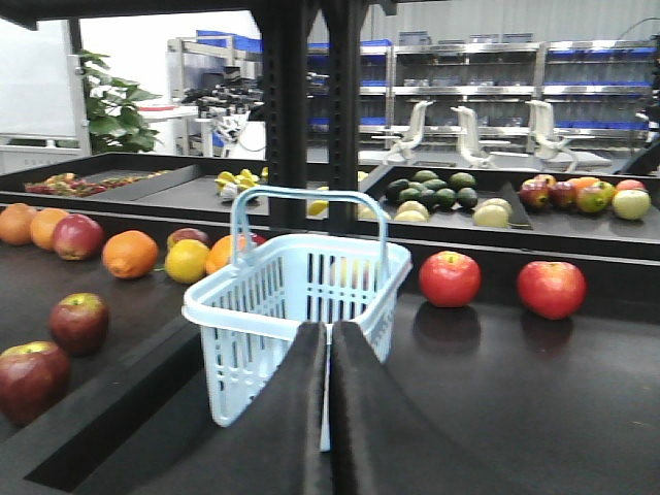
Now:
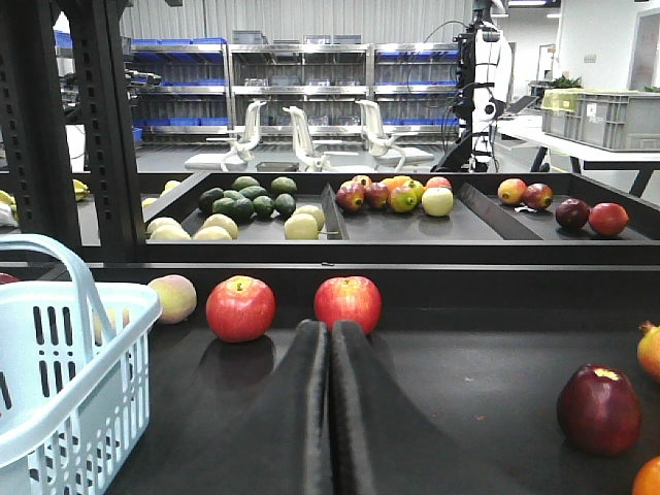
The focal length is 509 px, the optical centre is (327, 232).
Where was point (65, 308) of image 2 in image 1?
[332, 257]
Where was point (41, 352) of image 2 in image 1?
[309, 288]
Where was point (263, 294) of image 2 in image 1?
[471, 268]
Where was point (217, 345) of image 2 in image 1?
[427, 307]
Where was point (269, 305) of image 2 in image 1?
[476, 278]
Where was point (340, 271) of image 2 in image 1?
[540, 257]
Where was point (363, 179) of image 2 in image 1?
[547, 178]
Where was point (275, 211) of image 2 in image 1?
[457, 204]
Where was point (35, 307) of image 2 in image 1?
[309, 254]
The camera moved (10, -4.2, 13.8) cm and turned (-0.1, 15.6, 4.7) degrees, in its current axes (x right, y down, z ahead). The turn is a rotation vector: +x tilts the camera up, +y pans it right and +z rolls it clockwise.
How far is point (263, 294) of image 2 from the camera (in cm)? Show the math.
Same point in image 1: (471, 268)
Lens distortion: small
With the camera's turn undone = (471, 268) rotated by (0.1, -15.6, -4.7) degrees = (331, 260)
Shift in x = 331 - 263 = 68 px
Pixels from centre = 331 - 327 = 4 px
Depth = (focal length * move right - pixels from centre * move ahead) / shift = (509 * 10 - 4 * 13.8) / 68 = (5090 - 55.2) / 68 = 5034.8 / 68 = 74.0 cm
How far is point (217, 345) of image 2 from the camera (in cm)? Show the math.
Same point in image 1: (427, 307)
Lens distortion: small
With the camera's turn undone = (427, 307) rotated by (0.1, -15.6, -4.7) degrees = (293, 302)
Shift in x = 293 - 217 = 76 px
Pixels from centre = 293 - 327 = -34 px
Depth = (focal length * move right - pixels from centre * move ahead) / shift = (509 * 10 - (-34) * 13.8) / 76 = (5090 - (-469.2)) / 76 = 5559.2 / 76 = 73.1 cm
